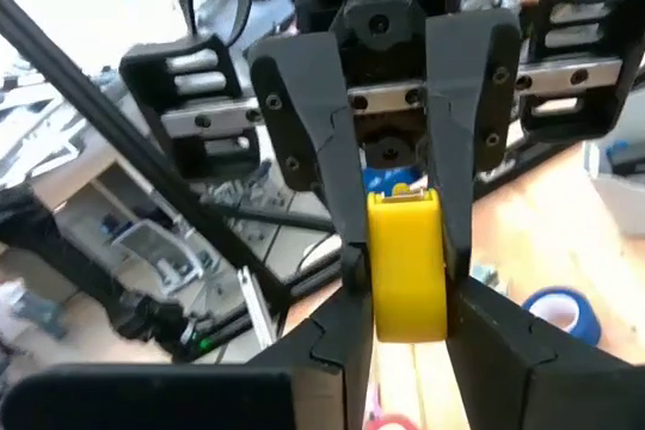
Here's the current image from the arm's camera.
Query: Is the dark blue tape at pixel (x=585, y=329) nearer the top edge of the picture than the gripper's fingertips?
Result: no
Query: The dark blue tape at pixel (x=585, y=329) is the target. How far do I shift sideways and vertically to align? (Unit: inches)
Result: right 6.3 in, then down 5.2 in
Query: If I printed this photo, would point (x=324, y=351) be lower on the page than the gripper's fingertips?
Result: yes
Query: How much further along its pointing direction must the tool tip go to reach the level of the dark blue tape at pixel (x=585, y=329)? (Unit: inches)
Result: roughly 6.1 in
